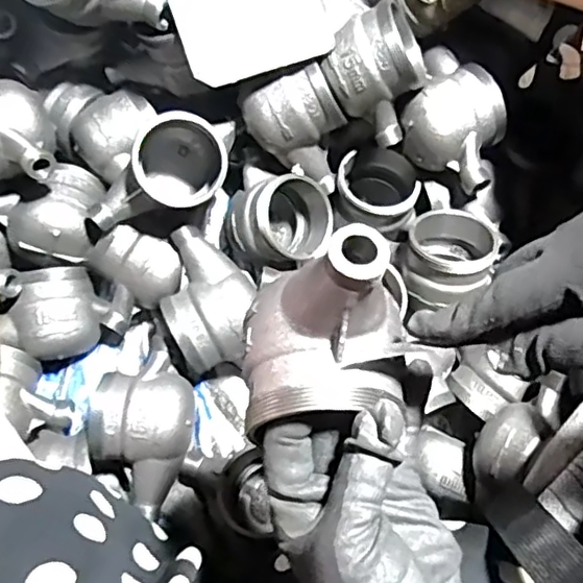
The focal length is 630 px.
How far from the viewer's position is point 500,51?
2.105 ft

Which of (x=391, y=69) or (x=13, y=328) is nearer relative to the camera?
(x=391, y=69)

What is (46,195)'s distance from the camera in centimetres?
58.5

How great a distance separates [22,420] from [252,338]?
13.14 inches

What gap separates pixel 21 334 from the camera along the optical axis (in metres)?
0.588

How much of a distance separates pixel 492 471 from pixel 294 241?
0.949ft

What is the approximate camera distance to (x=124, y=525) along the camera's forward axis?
0.451 meters

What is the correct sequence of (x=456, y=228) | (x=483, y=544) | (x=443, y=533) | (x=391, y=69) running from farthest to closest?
1. (x=456, y=228)
2. (x=391, y=69)
3. (x=483, y=544)
4. (x=443, y=533)

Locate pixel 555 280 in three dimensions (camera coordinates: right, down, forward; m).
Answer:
(0.102, -0.004, 0.238)

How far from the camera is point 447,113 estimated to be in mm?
548

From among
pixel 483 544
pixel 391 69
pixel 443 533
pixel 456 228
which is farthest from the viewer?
pixel 456 228

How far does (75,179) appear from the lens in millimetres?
604

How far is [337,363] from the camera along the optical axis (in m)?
0.283

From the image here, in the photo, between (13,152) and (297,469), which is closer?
(297,469)

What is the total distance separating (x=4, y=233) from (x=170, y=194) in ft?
0.508

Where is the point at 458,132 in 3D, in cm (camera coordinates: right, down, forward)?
(14.8, -14.0, 54.6)

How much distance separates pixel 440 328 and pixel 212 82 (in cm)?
34.4

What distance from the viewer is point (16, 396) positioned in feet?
1.838

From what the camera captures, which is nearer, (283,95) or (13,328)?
(283,95)

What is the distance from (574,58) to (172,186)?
1.183 ft

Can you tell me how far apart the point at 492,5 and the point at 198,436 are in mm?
500

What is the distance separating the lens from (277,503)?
11.36 inches

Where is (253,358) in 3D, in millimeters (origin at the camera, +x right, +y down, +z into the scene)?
(-18, 32, 303)
